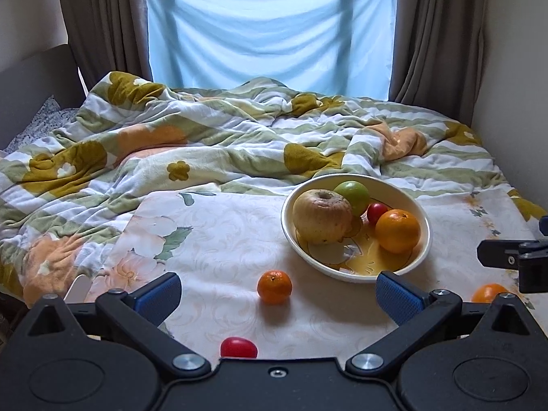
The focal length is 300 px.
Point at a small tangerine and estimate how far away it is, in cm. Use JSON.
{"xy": [274, 286], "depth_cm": 30.1}
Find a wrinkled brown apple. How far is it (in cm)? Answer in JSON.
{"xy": [322, 216], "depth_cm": 33.3}
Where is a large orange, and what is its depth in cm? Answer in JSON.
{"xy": [398, 230], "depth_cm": 33.6}
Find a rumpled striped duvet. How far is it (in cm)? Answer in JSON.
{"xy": [237, 141], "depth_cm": 91.5}
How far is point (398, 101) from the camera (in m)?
1.390
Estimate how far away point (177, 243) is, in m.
0.382
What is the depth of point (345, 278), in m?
0.309
